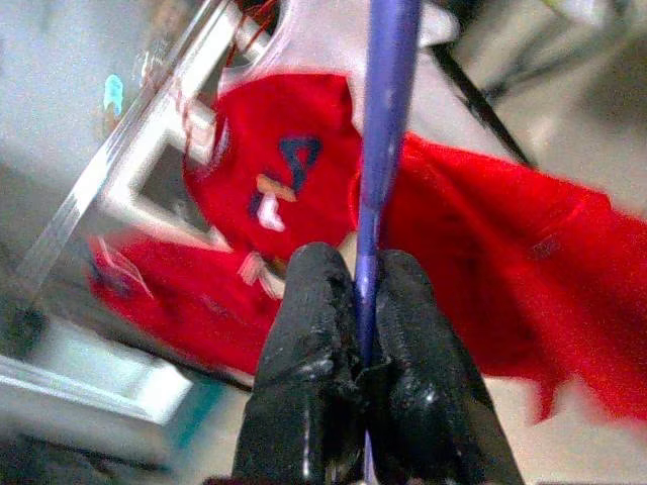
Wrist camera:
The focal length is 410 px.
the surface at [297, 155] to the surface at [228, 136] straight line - 12.9 centimeters.
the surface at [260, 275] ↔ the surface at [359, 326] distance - 61.8 centimeters.
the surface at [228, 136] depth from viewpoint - 74.0 centimeters.
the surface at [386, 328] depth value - 6.7 centimeters.
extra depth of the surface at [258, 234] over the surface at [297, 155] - 11.8 centimeters.
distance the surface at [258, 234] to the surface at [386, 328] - 80.7 centimeters.
